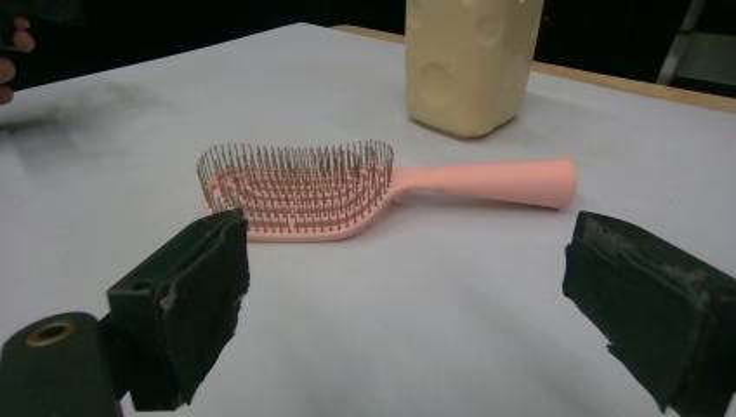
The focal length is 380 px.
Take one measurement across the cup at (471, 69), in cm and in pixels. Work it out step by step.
Actual size ≈ 9.6 cm
Endpoints: (407, 69), (530, 69)
Apparent size = 530 - 407 = 123 px
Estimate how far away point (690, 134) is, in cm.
29.2
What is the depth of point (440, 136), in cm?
31.3
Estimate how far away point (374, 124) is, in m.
0.337
